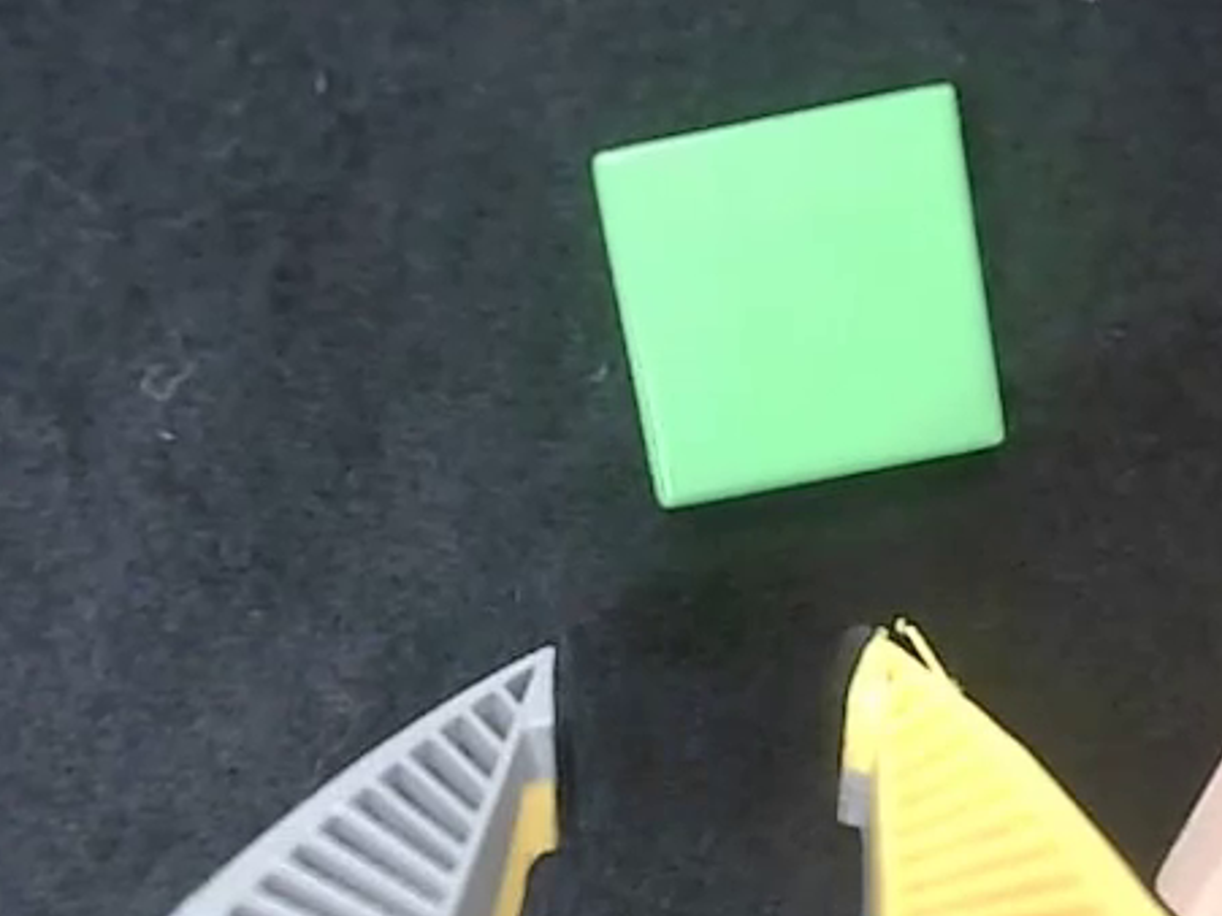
Query: Ignore everything else; how wide is the green square tile near (797,294)? A rough figure will do. Write numbers in words.
Result: three centimetres
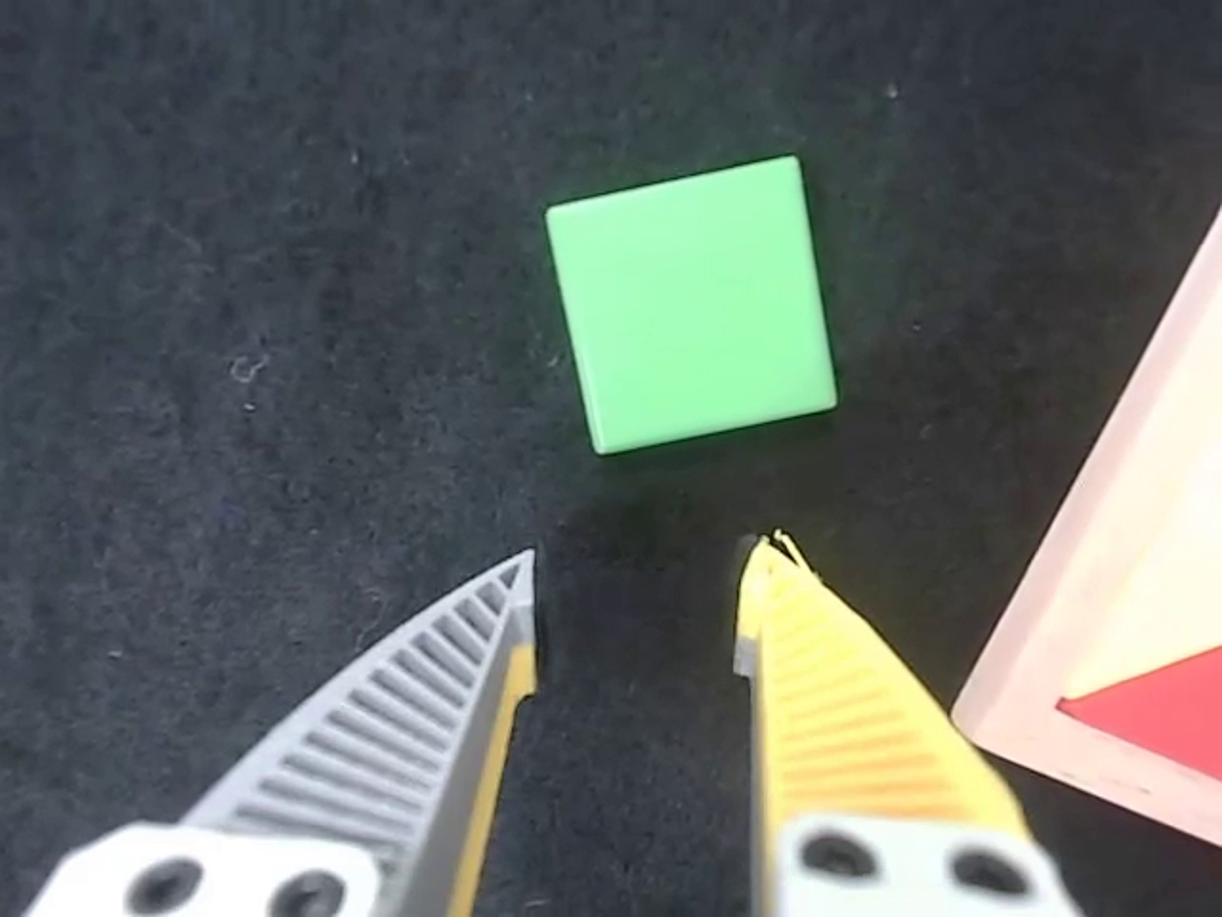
Query: Ignore everything else; how wide is the green square near (692,304)? A rough figure will do. Write numbers in words.
Result: three centimetres
